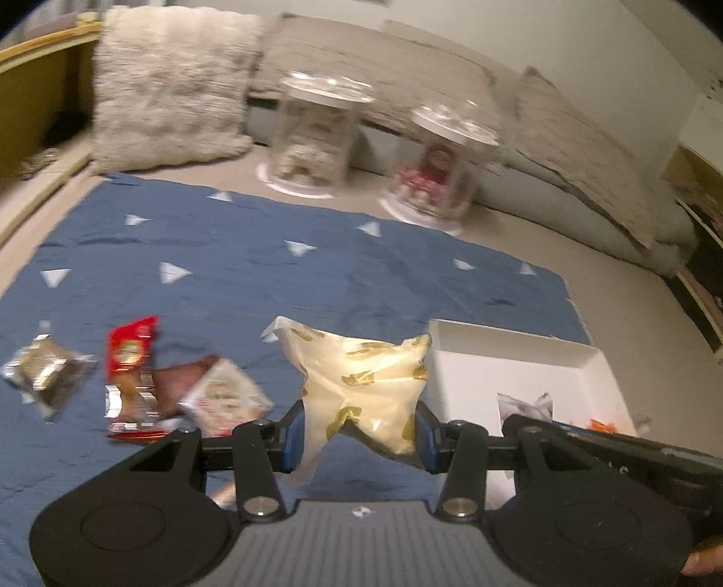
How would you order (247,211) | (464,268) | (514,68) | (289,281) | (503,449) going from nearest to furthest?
1. (503,449)
2. (289,281)
3. (247,211)
4. (464,268)
5. (514,68)

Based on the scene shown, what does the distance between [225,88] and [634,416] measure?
989mm

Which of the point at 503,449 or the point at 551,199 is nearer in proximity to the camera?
the point at 503,449

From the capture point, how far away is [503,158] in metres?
0.793

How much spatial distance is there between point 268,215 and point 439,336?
331mm

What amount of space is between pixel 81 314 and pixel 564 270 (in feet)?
3.197

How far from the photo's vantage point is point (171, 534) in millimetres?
46

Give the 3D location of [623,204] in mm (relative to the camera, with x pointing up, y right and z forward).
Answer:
(431, 897, 836)

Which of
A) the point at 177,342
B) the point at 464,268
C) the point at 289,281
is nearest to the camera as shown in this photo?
the point at 177,342

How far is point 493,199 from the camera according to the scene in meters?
0.845

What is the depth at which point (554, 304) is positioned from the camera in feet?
1.912

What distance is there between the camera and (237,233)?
462 millimetres

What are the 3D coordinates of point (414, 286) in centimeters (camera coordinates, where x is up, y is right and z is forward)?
(6.3, 7.7, 48.5)

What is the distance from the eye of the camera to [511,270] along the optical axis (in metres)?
0.602

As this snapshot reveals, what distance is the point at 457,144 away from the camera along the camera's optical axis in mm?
542

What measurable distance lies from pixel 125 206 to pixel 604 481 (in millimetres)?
603

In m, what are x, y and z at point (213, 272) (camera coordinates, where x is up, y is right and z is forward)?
(0.075, -0.191, 0.402)

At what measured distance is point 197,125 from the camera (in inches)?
20.33

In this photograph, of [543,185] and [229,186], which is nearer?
[229,186]

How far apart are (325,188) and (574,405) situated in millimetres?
605

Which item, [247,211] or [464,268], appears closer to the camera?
[247,211]

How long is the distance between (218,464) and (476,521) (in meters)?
0.074

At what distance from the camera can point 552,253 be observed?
796 millimetres
